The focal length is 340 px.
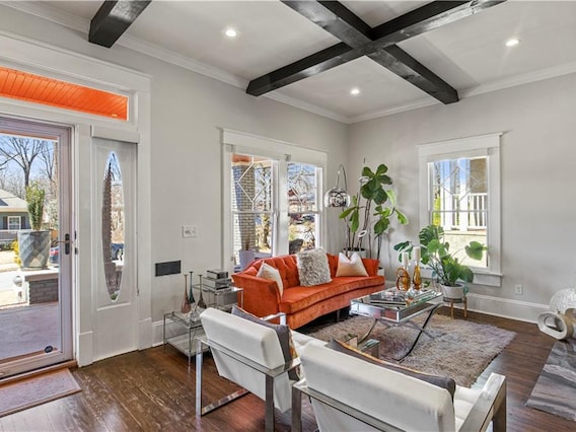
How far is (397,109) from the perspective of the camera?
5482 mm

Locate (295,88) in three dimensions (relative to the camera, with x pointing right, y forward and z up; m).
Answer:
(0.10, 4.69, 1.76)

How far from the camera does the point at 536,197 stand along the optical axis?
4.35 m

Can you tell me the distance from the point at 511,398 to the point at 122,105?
4194mm

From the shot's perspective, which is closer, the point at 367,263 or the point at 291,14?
the point at 291,14

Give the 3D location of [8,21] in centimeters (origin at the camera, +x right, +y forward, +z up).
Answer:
(-220, 258, 152)

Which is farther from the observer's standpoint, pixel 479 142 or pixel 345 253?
pixel 345 253

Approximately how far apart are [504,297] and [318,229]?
9.00 ft

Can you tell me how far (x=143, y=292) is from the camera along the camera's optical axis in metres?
3.37

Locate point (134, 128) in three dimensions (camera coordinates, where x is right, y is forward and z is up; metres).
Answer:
(-1.53, 3.31, 0.87)

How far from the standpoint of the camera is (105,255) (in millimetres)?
3166

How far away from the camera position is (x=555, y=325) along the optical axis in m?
3.88

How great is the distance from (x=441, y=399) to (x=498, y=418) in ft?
2.64

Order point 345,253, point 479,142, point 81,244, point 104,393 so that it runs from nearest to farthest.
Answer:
point 104,393, point 81,244, point 479,142, point 345,253

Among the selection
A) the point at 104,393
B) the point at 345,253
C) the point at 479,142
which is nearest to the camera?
the point at 104,393

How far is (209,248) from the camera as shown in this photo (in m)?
3.96

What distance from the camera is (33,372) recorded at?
2.75 metres

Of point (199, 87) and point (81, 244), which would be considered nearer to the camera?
point (81, 244)

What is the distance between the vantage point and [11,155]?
2.76 meters

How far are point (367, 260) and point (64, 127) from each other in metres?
4.00

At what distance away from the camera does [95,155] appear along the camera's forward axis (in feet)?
10.2

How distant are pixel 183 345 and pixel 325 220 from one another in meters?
3.19

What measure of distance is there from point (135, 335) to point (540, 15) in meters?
4.74
